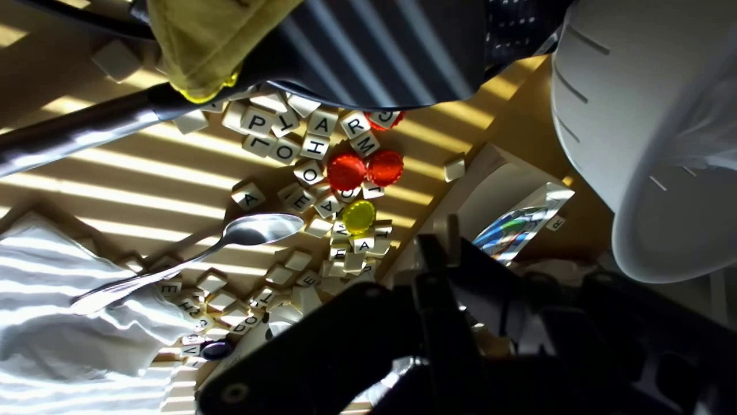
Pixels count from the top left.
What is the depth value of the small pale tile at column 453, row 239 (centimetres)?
Approximately 15.5 cm.

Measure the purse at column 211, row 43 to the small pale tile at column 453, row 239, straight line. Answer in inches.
Best guess: 4.4 in.

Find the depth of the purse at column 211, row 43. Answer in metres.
Somewhere near 0.151 m.

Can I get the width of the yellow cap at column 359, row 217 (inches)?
Best guess: 1.2 in.

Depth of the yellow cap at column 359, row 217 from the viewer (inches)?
Roughly 14.3 in.

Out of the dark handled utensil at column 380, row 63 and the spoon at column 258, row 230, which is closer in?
Pretty sure it's the dark handled utensil.

